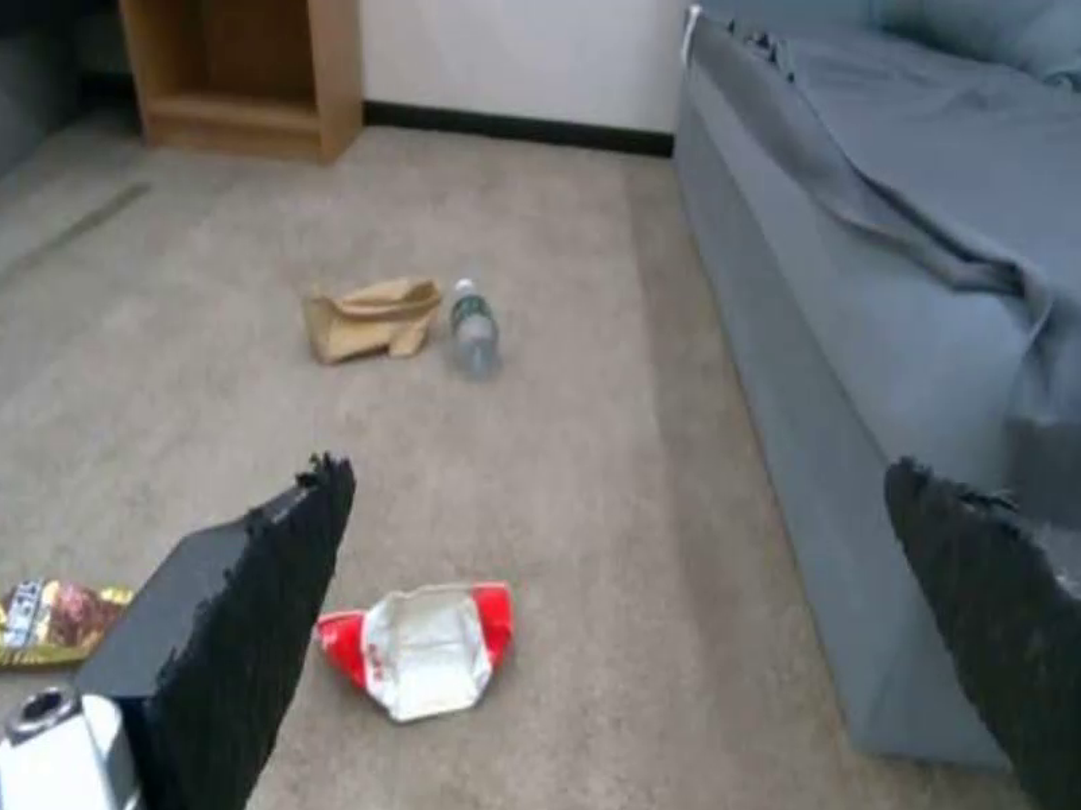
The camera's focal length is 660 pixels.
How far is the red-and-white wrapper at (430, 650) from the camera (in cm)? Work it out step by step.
True size ≈ 13.8 cm
Edges: (339, 671), (511, 633)
Size in the image = √((511 - 339)² + (671 - 633)²) = 176 px
Distance from the camera = focal length · true size / size in the image = 660 · 13.8 / 176 = 51.8 cm
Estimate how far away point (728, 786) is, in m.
0.51
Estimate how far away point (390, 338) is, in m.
0.91
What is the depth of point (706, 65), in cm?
115.8
